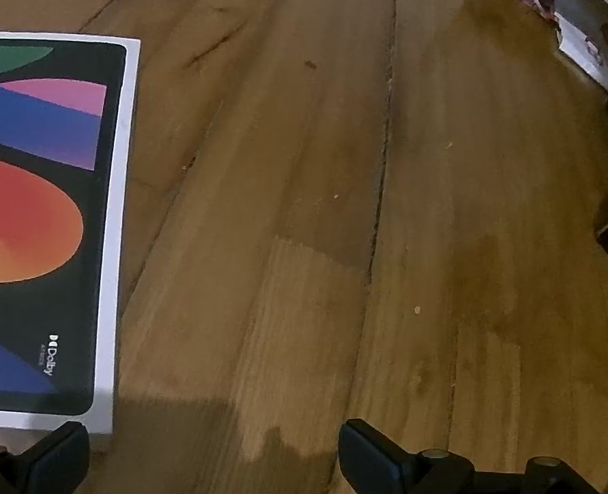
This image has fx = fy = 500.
Query: Which has the larger distance to the camera, the spot at (443, 490) or the spot at (299, 228)?
Result: the spot at (299, 228)
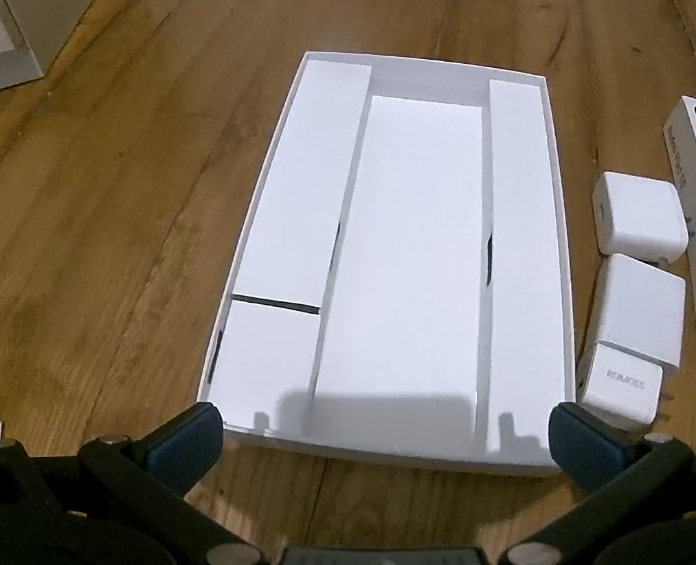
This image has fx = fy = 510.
Query: Which has the larger distance to the camera, the spot at (104, 31) or the spot at (418, 388)?
Result: the spot at (104, 31)
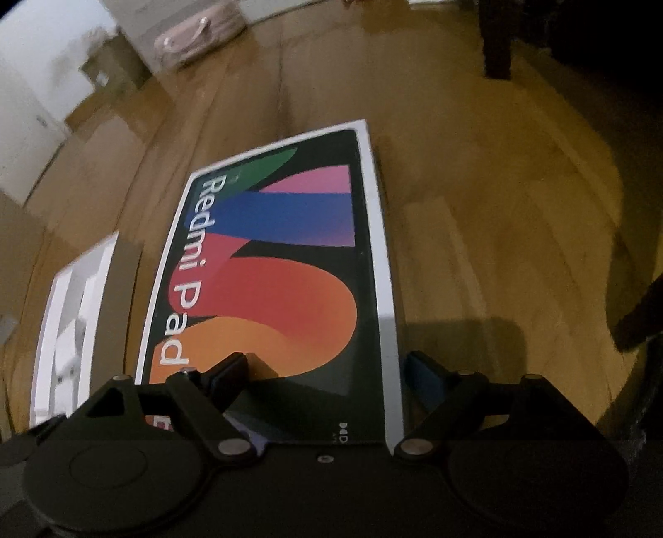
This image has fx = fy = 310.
Query: Which has the larger distance to the camera, the spot at (448, 349) or the spot at (369, 315)?
Result: the spot at (448, 349)
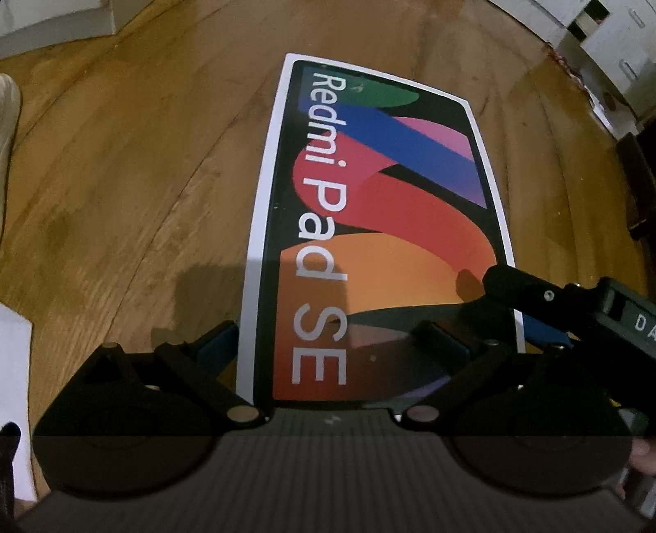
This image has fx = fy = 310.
Query: Which has the larger distance to the camera, the spot at (165, 240) or the spot at (386, 17)?
Result: the spot at (386, 17)
